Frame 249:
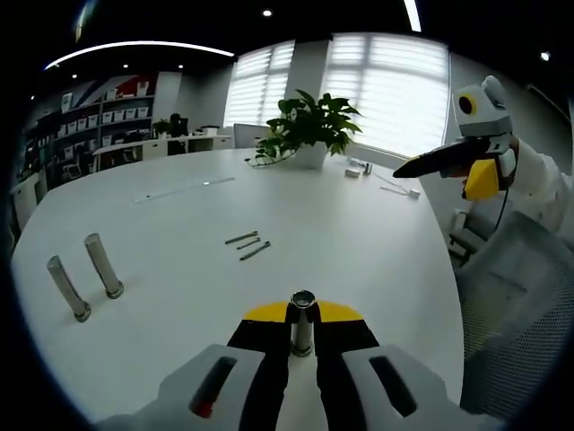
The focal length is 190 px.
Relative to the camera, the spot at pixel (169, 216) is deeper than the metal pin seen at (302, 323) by 16.7 cm.
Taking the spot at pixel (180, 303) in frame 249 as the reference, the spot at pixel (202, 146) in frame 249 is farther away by 274.8 cm.
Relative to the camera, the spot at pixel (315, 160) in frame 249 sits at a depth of 81.3 cm.
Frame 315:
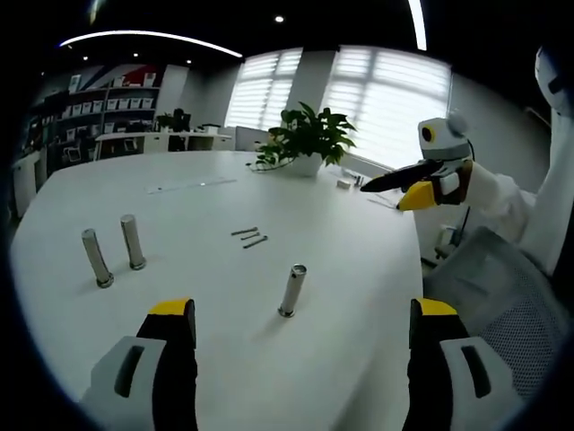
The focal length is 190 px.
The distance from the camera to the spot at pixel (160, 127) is 217.8 cm.
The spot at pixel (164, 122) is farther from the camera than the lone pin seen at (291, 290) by 202.9 cm.
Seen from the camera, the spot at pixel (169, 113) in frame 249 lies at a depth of 343.4 cm.
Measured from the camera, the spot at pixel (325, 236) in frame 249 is 29.6 cm away.
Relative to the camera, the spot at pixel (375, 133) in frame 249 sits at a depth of 206.1 cm.
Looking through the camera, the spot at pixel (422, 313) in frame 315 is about 7.8 cm away.
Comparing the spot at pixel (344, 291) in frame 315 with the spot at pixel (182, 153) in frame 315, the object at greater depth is the spot at pixel (182, 153) in frame 315.
